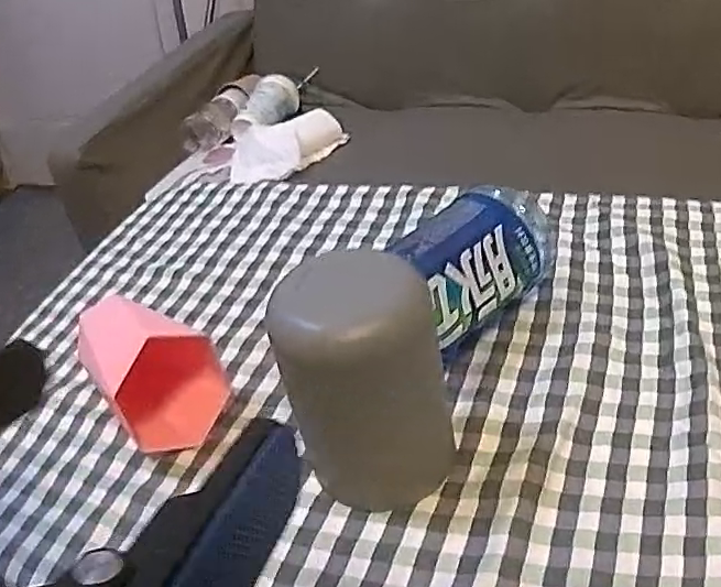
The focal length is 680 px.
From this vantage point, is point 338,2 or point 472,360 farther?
point 338,2

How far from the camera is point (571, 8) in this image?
1.056 m

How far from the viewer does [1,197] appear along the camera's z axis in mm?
2037

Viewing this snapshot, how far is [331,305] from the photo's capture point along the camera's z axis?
26.1 centimetres

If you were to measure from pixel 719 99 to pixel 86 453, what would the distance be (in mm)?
1098

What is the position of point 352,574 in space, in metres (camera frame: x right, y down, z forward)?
(-0.009, 0.119, 0.274)

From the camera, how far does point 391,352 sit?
10.02 inches

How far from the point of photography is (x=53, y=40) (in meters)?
1.686

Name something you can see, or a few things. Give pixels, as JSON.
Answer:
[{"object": "blue-labelled plastic water bottle", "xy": [479, 269]}]

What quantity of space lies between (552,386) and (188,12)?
4.716 feet

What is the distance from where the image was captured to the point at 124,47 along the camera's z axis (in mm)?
1607

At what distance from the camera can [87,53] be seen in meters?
1.664

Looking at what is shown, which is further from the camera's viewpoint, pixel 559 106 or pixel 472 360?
pixel 559 106

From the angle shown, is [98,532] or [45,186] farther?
[45,186]

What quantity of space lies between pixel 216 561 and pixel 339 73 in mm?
1265

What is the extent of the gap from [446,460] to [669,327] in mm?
155

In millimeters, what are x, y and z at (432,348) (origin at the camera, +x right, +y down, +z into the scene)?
(28, 22, 269)

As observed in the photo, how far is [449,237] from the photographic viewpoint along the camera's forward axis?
0.354m
